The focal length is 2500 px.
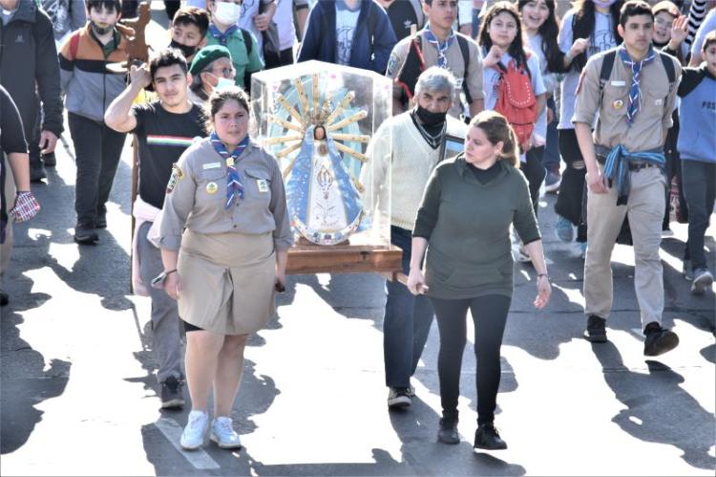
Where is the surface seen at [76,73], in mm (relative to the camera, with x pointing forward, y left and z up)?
(19588, 2198, 1291)

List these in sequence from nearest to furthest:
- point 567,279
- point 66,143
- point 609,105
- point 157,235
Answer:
point 157,235 < point 609,105 < point 567,279 < point 66,143

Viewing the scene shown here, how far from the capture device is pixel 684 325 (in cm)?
1769

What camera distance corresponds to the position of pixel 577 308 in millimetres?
18248

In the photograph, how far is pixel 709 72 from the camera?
751 inches

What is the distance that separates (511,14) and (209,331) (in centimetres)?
669

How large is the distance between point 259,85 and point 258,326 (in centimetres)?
163

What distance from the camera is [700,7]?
899 inches

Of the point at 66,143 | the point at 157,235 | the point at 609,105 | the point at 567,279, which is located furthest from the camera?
the point at 66,143

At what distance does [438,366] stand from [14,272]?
592 cm

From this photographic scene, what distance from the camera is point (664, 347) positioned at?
52.4ft

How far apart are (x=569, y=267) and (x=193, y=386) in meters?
7.51

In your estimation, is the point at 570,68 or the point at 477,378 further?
the point at 570,68

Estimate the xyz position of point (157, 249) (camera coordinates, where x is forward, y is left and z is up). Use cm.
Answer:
(1424, 114, -7)

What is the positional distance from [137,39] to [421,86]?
110 inches

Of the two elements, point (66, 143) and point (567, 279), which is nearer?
point (567, 279)

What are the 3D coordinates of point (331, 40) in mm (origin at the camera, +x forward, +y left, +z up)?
(18325, 192, 1446)

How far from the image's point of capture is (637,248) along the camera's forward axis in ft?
54.3

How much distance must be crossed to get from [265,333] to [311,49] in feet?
8.56

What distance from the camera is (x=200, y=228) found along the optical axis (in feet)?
41.9

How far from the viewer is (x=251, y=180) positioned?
12.8m

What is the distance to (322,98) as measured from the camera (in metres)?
13.9

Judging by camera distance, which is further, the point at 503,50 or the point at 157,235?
the point at 503,50
